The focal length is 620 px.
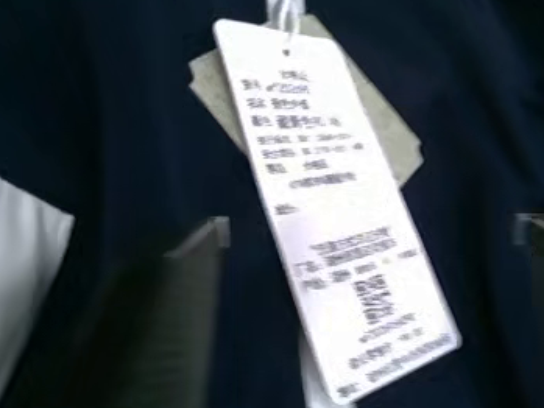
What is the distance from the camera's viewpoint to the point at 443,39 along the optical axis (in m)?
0.220

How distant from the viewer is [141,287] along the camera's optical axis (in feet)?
0.238

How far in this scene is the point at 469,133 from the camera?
207mm

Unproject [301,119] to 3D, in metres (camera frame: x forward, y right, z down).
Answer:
(0.168, 0.008, -0.023)

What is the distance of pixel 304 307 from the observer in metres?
0.144

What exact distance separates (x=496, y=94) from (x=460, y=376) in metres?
0.104

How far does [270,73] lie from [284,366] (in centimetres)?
7.7

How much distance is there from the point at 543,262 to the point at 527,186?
0.397 feet

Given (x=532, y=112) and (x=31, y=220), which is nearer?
(x=31, y=220)

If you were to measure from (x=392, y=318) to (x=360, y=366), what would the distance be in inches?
0.66

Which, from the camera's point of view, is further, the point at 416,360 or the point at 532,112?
the point at 532,112

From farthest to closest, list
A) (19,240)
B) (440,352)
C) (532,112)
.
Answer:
(532,112) > (440,352) > (19,240)

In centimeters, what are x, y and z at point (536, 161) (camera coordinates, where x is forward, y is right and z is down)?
(20.7, 9.2, -1.5)

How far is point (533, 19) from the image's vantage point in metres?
0.249

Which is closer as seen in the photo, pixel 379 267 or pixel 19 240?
pixel 19 240

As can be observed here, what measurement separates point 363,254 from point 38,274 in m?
0.080

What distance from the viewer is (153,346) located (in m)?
0.067

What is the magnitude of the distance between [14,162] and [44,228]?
0.051 feet

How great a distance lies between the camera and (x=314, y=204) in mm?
158

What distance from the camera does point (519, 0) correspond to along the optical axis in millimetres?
252

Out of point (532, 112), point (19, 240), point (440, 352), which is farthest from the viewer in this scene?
point (532, 112)

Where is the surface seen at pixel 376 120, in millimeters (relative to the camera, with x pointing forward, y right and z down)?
(191, 33, -26)

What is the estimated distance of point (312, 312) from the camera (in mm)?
145
